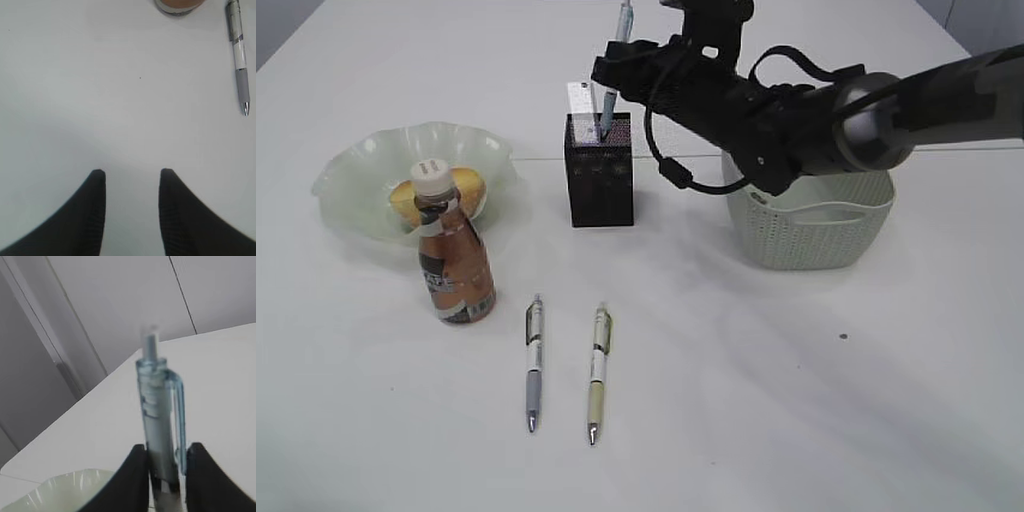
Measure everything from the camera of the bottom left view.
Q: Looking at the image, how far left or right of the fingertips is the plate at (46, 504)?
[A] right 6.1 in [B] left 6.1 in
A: [B] left 6.1 in
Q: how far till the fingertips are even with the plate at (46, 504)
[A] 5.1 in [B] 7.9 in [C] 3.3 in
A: [B] 7.9 in
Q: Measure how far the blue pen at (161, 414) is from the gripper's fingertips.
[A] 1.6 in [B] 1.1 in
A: [B] 1.1 in
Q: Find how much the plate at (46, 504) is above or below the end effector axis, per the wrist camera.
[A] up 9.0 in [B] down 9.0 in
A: [B] down 9.0 in
